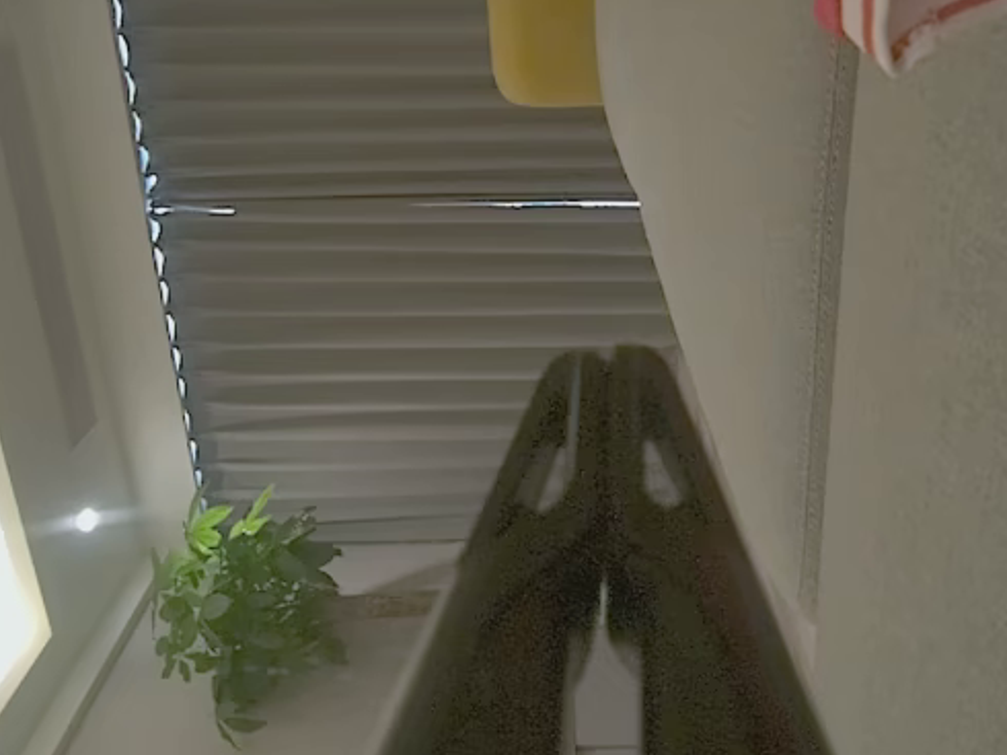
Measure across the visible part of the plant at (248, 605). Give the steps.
True span ≈ 73.4 cm
Opposite edges: (186, 527), (301, 672)
Span in the image = √((301 − 186)² + (672 − 527)²) = 185 px
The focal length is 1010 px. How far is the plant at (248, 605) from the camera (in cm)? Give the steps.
Distance = focal length × true span / span in the image = 1010 × 73.4 / 185 = 400.7 cm
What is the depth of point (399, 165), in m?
3.936
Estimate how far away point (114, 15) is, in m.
3.595
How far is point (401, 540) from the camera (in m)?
4.459
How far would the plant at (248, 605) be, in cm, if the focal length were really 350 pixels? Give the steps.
Distance = focal length × true span / span in the image = 350 × 73.4 / 185 = 138.9 cm
